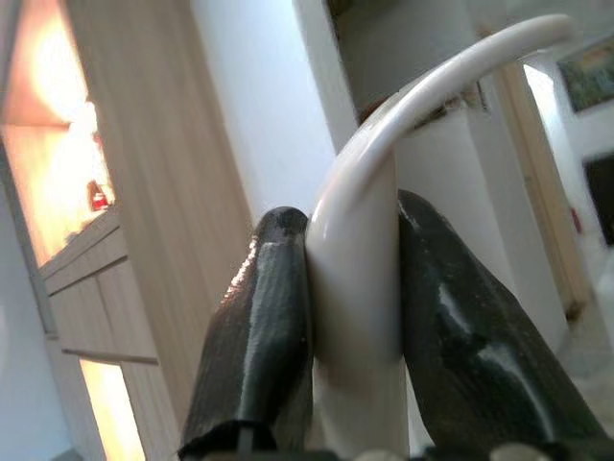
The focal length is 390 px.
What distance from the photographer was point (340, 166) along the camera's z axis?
2.83 inches

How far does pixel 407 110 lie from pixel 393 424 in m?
0.062

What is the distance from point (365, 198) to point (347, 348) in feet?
0.098

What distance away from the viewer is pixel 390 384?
0.077m

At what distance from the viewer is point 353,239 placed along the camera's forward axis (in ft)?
0.230

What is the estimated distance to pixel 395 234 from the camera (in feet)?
0.237

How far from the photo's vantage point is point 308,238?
0.075 meters

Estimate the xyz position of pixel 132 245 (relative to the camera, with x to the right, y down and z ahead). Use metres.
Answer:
(-0.444, 0.053, 0.990)

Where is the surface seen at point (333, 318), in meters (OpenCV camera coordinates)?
(0.005, 0.018, 0.075)

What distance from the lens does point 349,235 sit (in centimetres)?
7.0

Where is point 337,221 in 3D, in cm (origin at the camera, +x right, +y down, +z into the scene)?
(0.6, -0.1, 7.0)

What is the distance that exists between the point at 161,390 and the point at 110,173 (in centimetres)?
58.0

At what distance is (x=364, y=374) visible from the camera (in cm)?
7.7

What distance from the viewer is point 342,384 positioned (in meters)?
0.078

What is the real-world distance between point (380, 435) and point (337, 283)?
3.4 centimetres

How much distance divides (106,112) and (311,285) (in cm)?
112.6

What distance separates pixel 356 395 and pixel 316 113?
99.2 centimetres

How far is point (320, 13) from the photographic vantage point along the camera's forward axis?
3.498 ft
